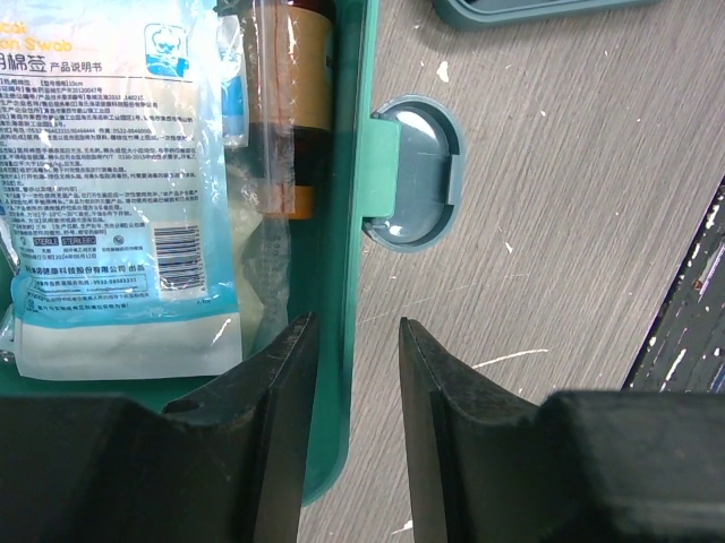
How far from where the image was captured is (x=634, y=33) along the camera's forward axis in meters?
0.25

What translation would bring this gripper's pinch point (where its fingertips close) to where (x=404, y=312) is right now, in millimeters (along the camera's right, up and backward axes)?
(27, -6, -113)

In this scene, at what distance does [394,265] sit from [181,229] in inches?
5.08

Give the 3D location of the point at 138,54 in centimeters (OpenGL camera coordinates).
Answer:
(-7.4, 7.3, -14.6)

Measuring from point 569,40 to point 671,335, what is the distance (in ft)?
0.65

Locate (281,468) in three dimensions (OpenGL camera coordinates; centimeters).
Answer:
(-1.6, -3.9, -8.8)

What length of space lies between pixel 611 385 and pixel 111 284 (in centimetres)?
29.6

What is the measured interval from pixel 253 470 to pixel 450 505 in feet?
0.10

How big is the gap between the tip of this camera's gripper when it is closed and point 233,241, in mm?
58

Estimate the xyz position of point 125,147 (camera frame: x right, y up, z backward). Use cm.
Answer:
(-8.0, 4.3, -14.9)

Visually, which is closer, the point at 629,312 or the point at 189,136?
the point at 189,136

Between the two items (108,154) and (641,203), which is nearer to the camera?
(108,154)

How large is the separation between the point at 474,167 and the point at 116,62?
181mm

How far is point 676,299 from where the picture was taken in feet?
0.94

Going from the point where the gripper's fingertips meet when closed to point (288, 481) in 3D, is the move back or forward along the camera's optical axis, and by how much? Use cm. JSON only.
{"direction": "back", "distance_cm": 5.4}

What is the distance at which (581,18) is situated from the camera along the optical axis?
24.6 centimetres

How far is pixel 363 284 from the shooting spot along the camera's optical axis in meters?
0.26

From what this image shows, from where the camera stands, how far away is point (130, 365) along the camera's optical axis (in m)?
0.17

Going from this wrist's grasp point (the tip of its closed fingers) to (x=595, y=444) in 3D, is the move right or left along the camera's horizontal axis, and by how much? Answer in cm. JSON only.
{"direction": "right", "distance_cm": 2.0}

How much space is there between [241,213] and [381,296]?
0.11 meters

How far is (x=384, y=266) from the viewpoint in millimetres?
256

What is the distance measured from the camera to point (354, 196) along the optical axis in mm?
126

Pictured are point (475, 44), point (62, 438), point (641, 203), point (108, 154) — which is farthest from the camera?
point (641, 203)

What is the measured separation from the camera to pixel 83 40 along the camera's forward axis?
14.3cm

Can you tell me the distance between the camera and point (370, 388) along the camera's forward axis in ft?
0.88

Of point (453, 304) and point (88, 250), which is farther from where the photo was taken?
point (453, 304)

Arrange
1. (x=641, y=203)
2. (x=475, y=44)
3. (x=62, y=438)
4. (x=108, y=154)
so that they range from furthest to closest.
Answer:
(x=641, y=203) > (x=475, y=44) > (x=108, y=154) > (x=62, y=438)
